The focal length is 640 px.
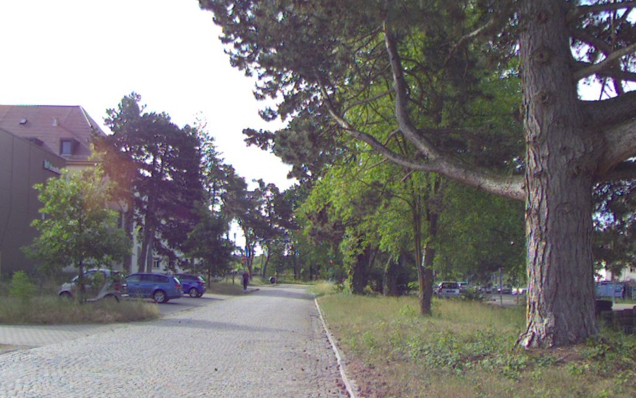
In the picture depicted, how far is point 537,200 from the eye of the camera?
32.4 feet

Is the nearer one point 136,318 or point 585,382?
point 585,382

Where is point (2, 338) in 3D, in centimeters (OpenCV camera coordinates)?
(-637, 268, 1226)

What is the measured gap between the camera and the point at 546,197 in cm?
980

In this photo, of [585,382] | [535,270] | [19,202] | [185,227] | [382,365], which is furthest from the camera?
[185,227]

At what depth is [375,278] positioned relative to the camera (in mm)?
47740

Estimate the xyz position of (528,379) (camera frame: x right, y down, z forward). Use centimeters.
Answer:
(244, 203, 758)

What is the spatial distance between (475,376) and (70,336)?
8.98 meters

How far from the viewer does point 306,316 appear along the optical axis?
75.2 feet

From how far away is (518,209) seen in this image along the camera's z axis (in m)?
10.1

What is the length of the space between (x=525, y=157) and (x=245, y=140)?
29.7m

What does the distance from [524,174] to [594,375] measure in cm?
333

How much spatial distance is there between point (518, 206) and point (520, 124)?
1.20m

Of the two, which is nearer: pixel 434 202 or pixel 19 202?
pixel 434 202

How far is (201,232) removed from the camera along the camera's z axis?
53257 millimetres

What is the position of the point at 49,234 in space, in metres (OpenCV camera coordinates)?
(-8.82, 1.11, 20.45)

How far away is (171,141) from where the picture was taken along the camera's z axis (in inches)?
2430

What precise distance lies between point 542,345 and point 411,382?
2667 millimetres

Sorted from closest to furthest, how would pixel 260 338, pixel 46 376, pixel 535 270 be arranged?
pixel 46 376, pixel 535 270, pixel 260 338

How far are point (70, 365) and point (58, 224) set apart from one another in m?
13.1

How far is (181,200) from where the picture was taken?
63.2m

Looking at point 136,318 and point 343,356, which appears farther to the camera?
point 136,318

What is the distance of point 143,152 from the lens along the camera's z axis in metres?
67.6
